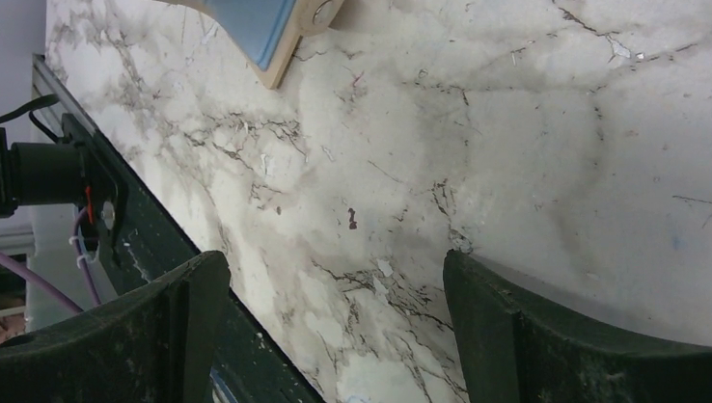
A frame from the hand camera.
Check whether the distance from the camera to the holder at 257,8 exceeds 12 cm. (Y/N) Y.
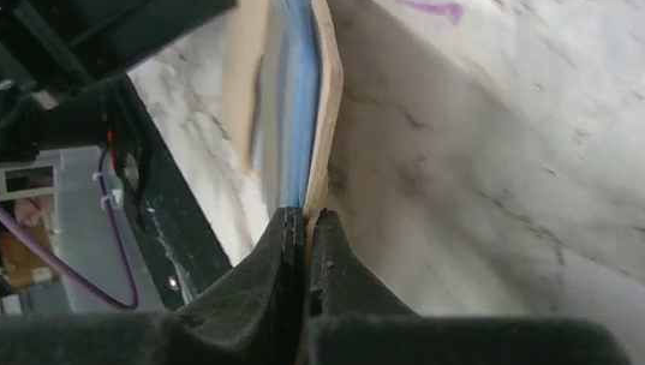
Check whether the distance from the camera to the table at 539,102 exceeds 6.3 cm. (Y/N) Y.
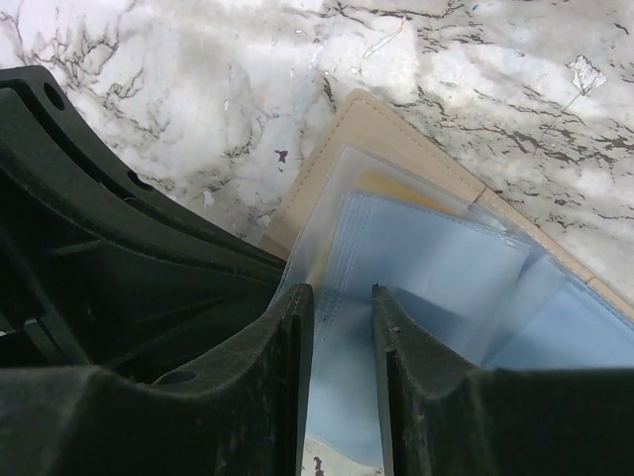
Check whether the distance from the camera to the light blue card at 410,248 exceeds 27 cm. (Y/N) N.
